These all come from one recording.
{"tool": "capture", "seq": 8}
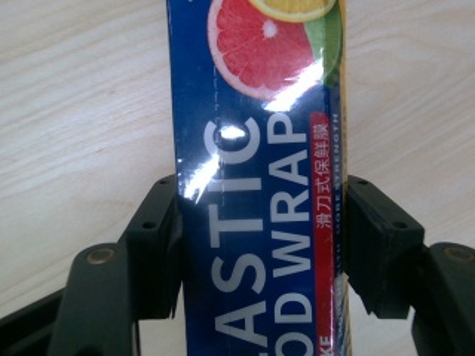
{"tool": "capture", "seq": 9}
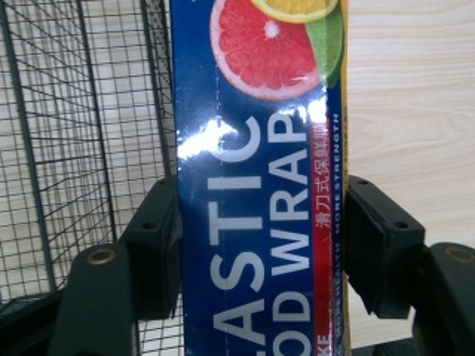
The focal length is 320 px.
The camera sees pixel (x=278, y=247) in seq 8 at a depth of 83 mm.
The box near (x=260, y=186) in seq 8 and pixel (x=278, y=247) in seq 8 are 16 mm apart.
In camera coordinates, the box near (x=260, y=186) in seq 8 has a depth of 83 mm.
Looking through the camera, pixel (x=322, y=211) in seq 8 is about 83 mm away.
